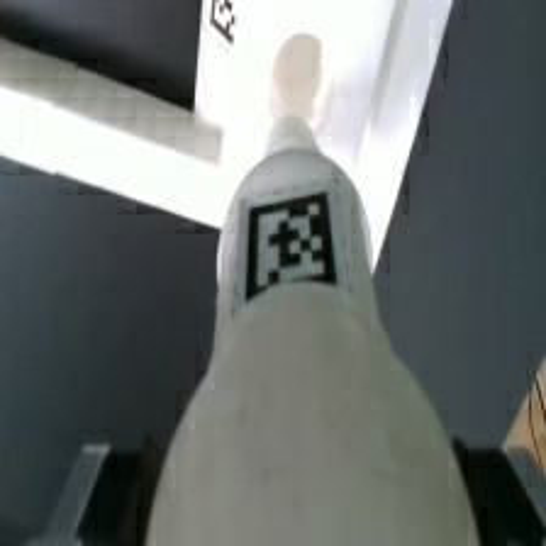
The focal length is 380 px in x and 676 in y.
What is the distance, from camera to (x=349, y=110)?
163mm

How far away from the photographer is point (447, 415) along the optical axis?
0.996 feet

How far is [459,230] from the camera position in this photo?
0.249 meters

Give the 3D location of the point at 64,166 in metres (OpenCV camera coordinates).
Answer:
(-0.103, -0.028, 0.188)

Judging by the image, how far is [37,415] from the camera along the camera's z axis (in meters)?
0.279

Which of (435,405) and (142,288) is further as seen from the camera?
(435,405)

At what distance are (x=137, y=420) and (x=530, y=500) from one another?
26.1 centimetres

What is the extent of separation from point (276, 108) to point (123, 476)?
0.343 feet

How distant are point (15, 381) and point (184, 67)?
7.06 inches

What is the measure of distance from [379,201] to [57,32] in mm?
172

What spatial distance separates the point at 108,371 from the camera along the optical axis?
0.883 ft

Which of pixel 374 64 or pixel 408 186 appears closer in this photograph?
pixel 374 64

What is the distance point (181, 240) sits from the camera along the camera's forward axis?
0.785 ft

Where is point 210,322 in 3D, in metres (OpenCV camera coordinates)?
(-0.045, 0.021, 0.262)

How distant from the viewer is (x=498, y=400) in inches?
11.90

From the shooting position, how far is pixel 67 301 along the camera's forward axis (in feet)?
0.816

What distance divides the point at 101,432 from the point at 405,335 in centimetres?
22.7

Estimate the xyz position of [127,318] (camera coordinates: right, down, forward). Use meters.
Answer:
(-0.099, 0.018, 0.256)

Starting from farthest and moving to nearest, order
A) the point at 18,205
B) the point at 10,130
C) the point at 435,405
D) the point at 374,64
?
1. the point at 435,405
2. the point at 18,205
3. the point at 10,130
4. the point at 374,64

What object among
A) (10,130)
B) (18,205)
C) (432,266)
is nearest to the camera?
(10,130)

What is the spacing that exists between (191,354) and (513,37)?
22.4 cm

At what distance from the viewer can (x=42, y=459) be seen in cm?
29.3

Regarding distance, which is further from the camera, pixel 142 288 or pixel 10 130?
pixel 142 288
